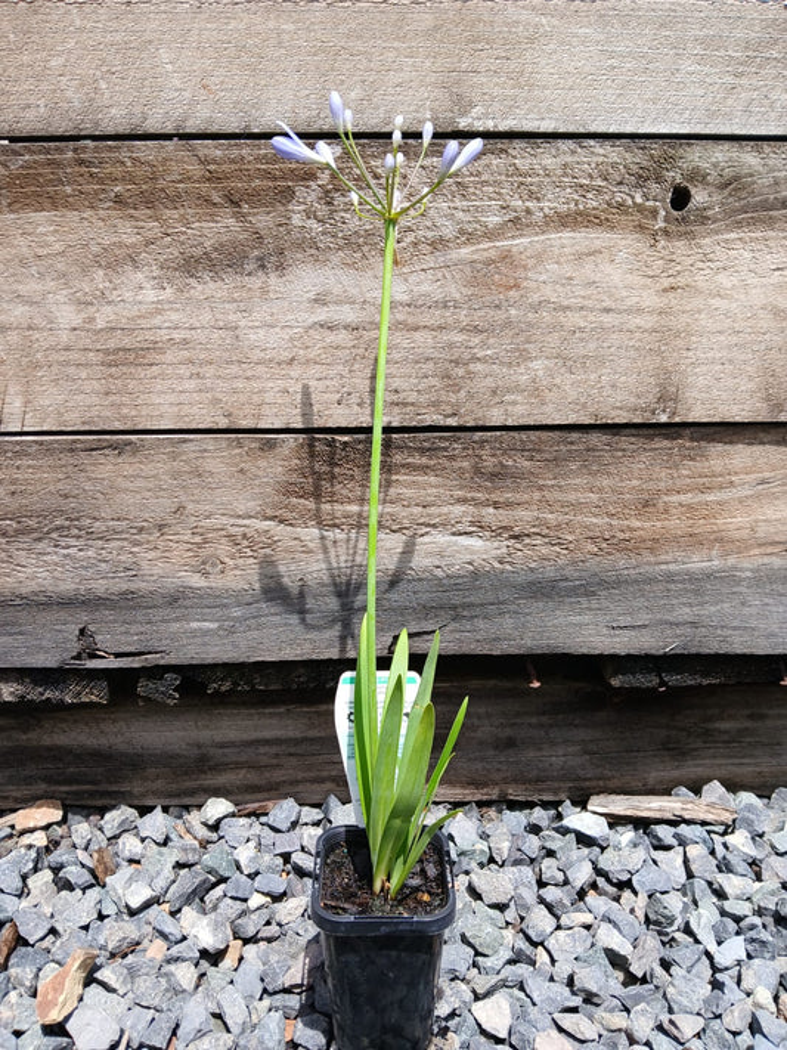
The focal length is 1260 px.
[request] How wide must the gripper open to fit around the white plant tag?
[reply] 5.1 centimeters.
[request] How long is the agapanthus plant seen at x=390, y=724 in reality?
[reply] 51.3 centimeters.
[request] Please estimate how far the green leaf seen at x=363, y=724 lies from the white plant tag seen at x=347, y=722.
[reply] 6.1 centimeters.
